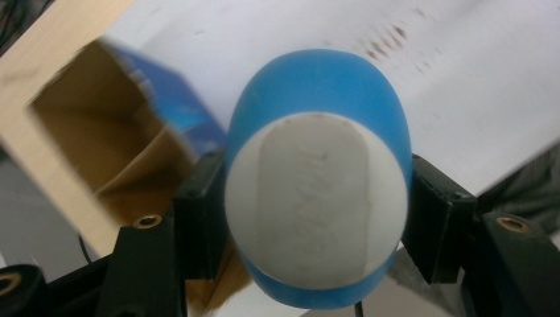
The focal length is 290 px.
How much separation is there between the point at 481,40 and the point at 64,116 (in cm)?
49.7

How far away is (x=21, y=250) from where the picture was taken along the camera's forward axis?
1220 millimetres

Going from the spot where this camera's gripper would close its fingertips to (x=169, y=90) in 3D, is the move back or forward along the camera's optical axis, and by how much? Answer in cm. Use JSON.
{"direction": "forward", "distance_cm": 18.7}

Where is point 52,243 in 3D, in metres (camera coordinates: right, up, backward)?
(-0.964, -0.359, -1.201)

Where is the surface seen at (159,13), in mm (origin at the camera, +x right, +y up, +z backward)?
(-170, 203, -398)

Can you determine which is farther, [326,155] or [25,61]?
[25,61]

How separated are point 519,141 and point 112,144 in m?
0.512

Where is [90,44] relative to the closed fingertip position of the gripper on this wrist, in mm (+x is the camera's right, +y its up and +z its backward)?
(-172, 106, -130)

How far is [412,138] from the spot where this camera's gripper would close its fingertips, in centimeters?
32.2

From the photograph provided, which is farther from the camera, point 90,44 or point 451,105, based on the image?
point 451,105

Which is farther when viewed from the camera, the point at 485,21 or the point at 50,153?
the point at 50,153

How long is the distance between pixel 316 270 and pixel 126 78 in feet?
1.090

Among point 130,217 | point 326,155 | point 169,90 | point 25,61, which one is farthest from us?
point 25,61

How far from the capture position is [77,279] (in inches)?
2.47

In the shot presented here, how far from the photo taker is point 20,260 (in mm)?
1225

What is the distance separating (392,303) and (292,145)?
121.3cm

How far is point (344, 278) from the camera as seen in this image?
0.222 feet

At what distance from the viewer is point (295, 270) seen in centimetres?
6.8

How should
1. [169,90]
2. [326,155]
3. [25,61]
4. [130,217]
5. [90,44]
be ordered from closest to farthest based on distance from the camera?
[326,155], [90,44], [130,217], [169,90], [25,61]

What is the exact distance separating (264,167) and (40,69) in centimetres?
53.3

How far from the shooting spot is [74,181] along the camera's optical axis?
0.453m

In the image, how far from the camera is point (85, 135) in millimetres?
304

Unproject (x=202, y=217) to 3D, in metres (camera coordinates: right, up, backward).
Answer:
(-0.020, -0.015, -0.074)

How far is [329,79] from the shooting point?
74 mm

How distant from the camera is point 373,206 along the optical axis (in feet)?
0.210

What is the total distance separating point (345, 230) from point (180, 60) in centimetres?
40.2

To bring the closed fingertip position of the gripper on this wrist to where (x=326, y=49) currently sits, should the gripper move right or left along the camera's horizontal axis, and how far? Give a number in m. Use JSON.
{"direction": "right", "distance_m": 0.052}
